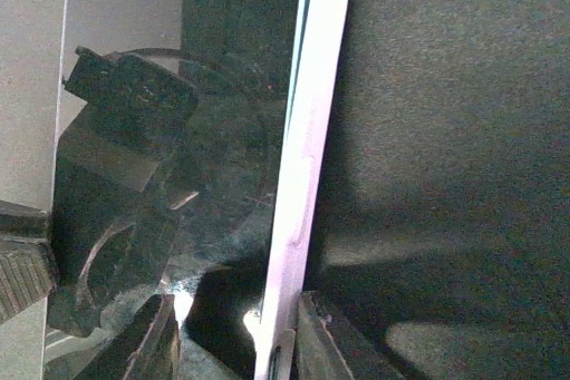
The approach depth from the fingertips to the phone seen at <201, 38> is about 2.6 cm.
